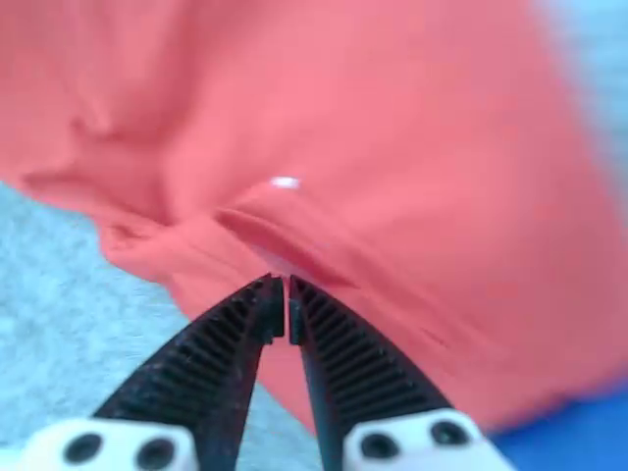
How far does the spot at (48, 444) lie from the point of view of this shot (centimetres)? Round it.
7 centimeters
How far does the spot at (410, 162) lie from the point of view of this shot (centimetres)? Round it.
15 centimeters
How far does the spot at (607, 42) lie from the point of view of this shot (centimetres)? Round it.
14 centimeters
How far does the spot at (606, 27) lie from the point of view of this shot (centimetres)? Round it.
13 centimeters
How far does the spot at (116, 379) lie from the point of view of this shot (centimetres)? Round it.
20 centimeters
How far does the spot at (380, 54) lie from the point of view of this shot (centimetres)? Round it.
14 centimeters
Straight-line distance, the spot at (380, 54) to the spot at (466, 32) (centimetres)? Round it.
3 centimeters
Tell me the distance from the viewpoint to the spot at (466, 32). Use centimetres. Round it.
13 centimeters
